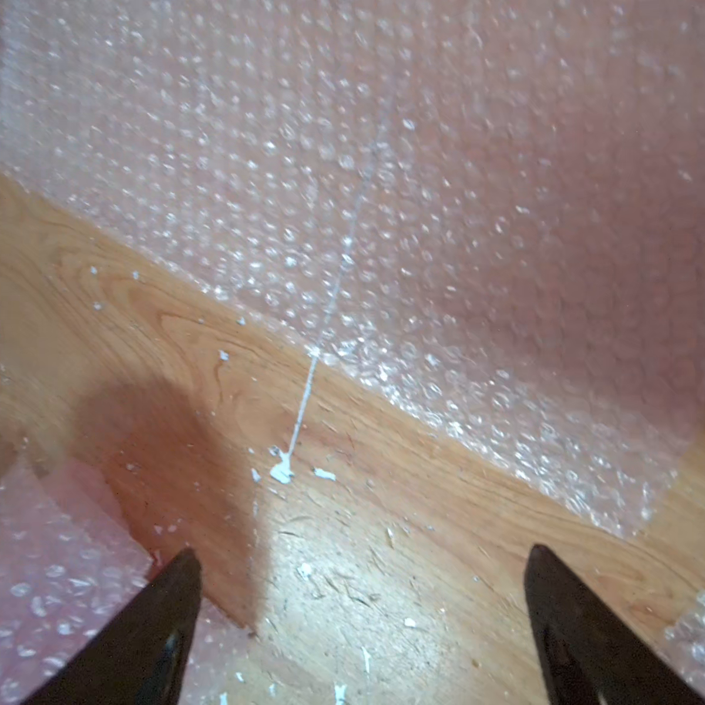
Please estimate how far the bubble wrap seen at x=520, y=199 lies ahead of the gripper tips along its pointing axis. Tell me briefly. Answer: Looks like 103 mm.
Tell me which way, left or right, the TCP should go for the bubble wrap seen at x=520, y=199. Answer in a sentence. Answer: The answer is right.
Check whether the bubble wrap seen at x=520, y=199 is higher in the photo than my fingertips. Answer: Yes.
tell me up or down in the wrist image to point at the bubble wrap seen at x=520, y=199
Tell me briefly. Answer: Up from the camera's view.
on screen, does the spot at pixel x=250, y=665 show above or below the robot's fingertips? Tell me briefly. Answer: The spot at pixel x=250, y=665 appears below the robot's fingertips in the photo.
